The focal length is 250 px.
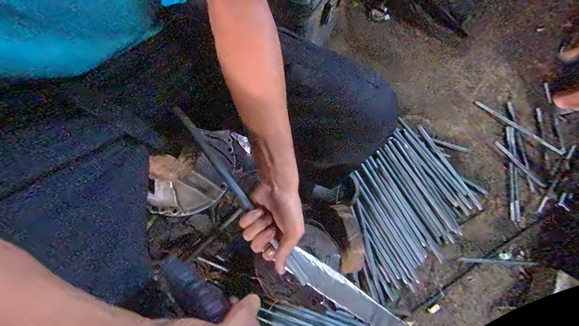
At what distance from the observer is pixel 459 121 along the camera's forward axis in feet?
3.103

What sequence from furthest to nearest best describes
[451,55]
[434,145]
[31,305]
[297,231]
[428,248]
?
1. [451,55]
2. [434,145]
3. [428,248]
4. [297,231]
5. [31,305]

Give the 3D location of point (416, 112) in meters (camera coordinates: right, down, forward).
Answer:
(0.474, -0.189, 0.946)

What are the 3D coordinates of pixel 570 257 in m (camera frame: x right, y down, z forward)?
(0.890, 0.300, 0.804)

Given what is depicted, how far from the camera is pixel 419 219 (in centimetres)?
79.3

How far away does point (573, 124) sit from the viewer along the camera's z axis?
3.134 feet

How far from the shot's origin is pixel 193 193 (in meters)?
0.700

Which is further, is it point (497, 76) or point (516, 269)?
point (497, 76)

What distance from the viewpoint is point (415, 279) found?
77.7 centimetres

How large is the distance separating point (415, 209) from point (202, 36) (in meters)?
0.755

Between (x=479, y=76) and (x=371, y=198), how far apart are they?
2.364ft

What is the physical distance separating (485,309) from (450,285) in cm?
12.5

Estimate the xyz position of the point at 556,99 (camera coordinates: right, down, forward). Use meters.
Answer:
(1.072, -0.257, 1.020)

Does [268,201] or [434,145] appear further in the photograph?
[434,145]

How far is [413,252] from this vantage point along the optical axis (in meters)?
0.775

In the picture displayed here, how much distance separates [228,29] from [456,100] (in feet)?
3.190

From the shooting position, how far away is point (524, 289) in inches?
31.21

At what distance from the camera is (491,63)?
1.012 m

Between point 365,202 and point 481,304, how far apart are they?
0.488 m

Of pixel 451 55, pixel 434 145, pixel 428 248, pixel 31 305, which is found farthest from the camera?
pixel 451 55

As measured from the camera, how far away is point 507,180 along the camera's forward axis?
2.927 ft

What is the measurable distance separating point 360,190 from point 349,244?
20.2 centimetres
